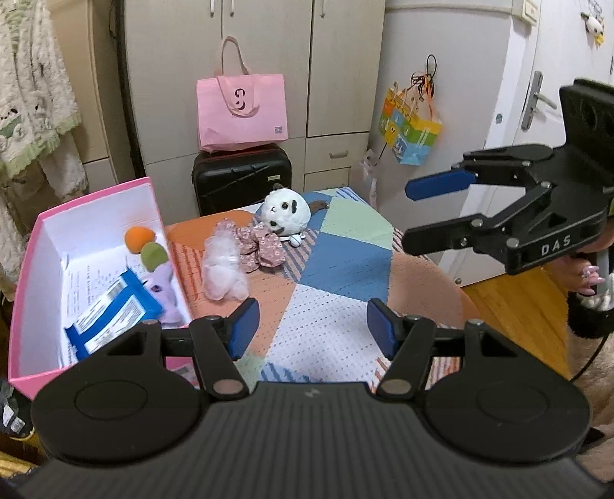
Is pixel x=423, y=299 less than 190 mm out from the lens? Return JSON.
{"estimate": false}
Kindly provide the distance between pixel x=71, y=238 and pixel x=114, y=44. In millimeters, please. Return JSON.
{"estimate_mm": 1036}
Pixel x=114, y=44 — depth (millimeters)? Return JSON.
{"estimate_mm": 787}
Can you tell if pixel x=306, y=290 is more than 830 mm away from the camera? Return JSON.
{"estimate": false}
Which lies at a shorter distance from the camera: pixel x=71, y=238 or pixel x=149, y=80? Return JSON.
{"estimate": "pixel x=71, y=238"}
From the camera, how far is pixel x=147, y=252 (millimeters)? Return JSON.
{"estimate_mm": 360}
